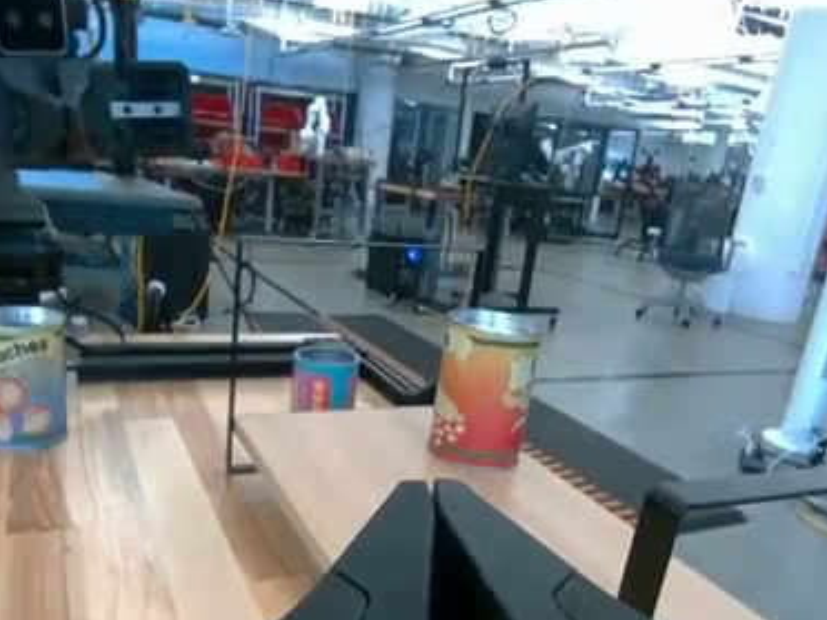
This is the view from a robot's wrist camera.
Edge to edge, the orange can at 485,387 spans 2.5 inches.
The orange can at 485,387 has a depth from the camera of 18.9 inches.
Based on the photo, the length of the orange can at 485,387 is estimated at 4.1 inches.
